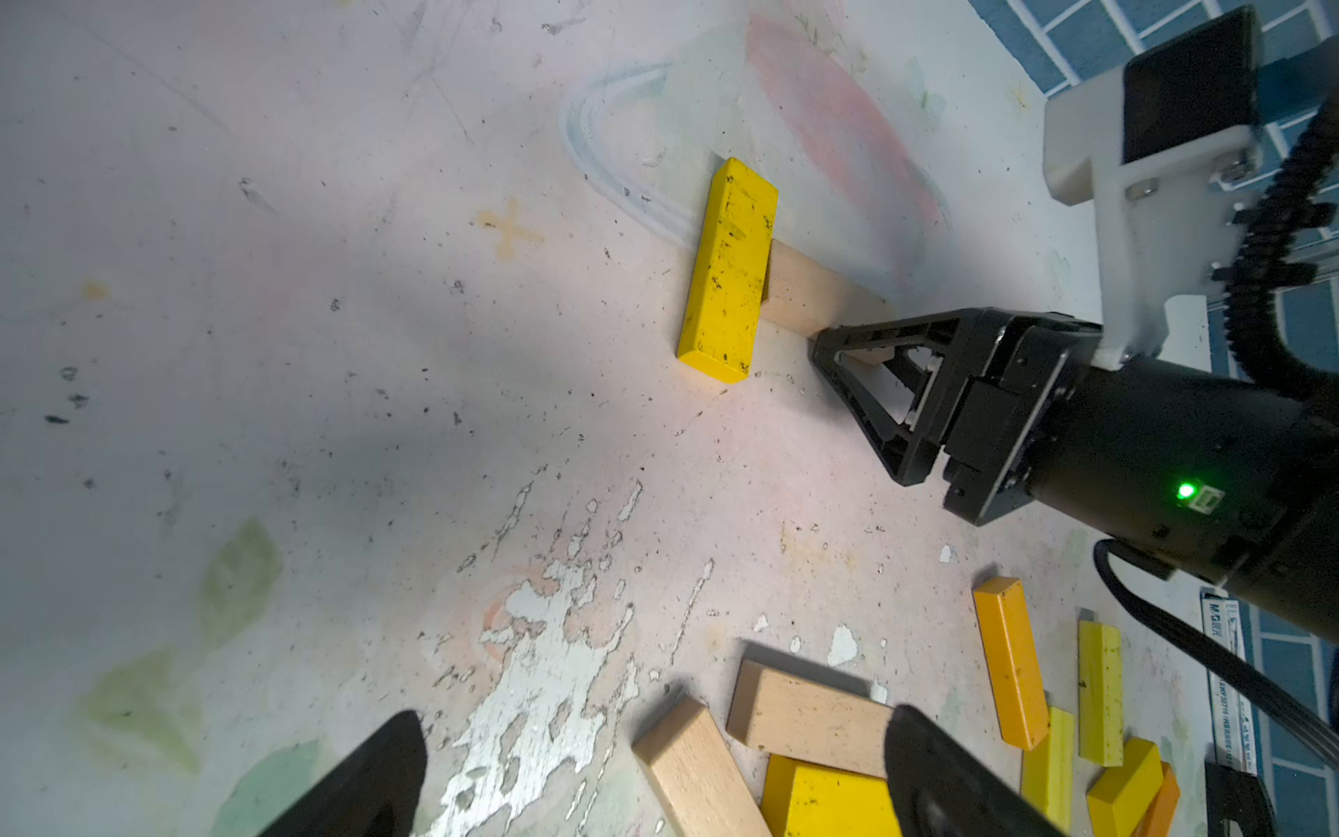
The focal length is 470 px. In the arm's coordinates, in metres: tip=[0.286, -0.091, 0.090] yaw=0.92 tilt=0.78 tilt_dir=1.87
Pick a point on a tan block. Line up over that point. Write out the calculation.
Tan block: pixel (800, 293)
Where the gripper would land: (541, 633)
Error right in the picture ~ 0.114 m
Error up in the picture ~ 0.134 m
Picture right, in the arm's axes = (cos(yaw), sin(yaw)) = (cos(0.92), sin(0.92)) = (0.606, 0.796)
Picture up, in the arm's axes = (-sin(yaw), cos(yaw)) = (-0.796, 0.606)
Move = error right * picture right + error up * picture up = 0.114 * (0.606, 0.796) + 0.134 * (-0.796, 0.606) = (-0.038, 0.172) m
Goal = tip + move = (0.286, -0.091) + (-0.038, 0.172) = (0.248, 0.081) m
Length of the move = sqrt((-0.038)**2 + 0.172**2) = 0.176 m
Lined up before moving (within 0.02 m)? 0.176 >= 0.02, so no
